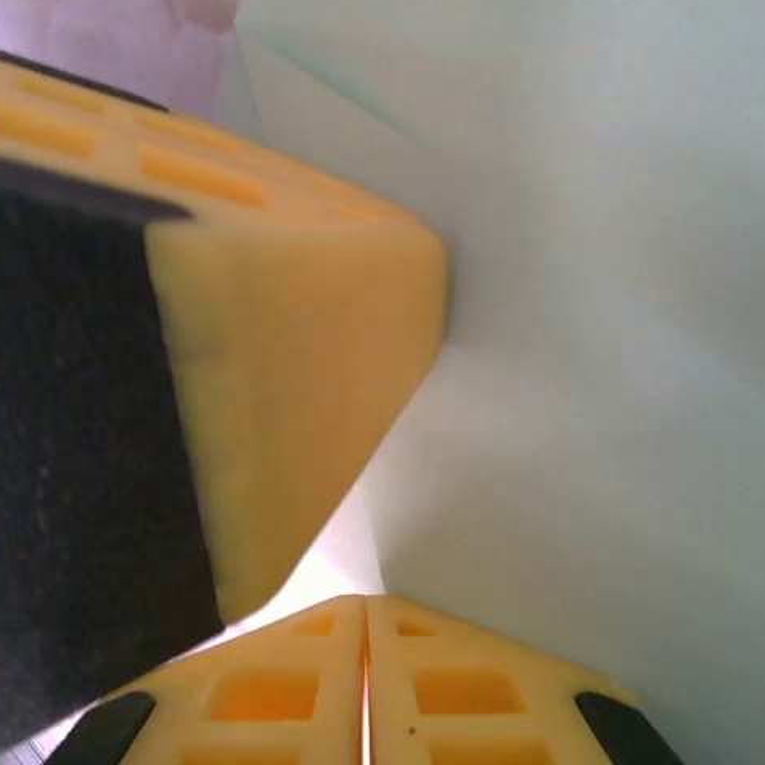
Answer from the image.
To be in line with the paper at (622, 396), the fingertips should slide 25 millimetres to the right.
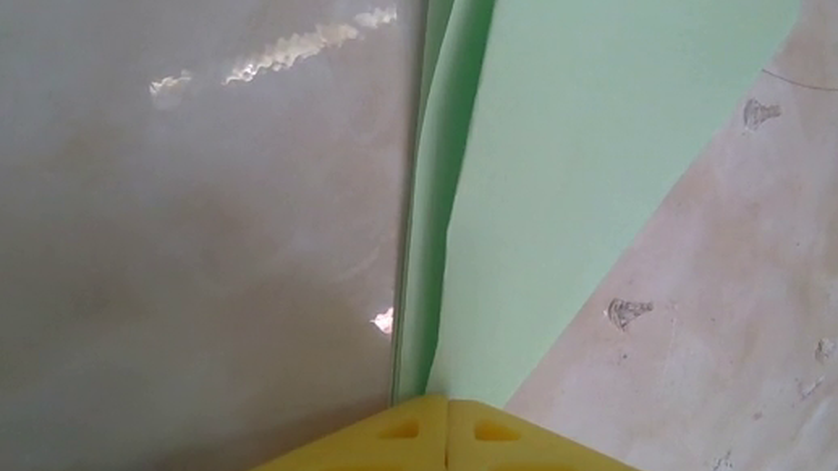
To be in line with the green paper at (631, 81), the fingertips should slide 31 millimetres to the right.
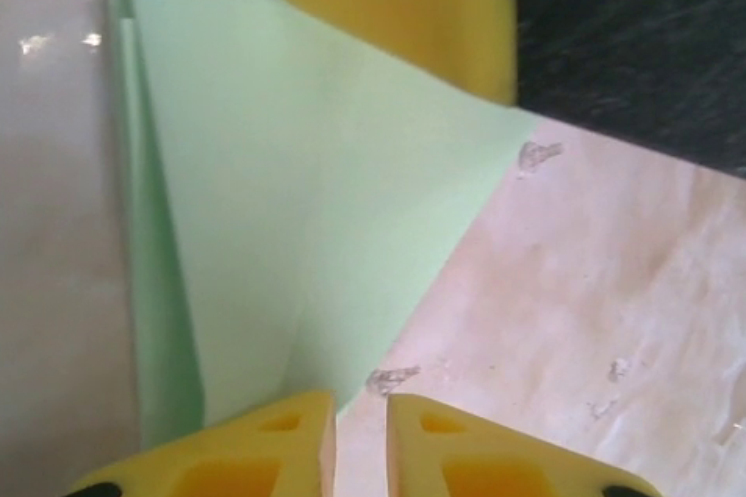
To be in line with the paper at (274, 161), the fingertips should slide 13 millimetres to the left.
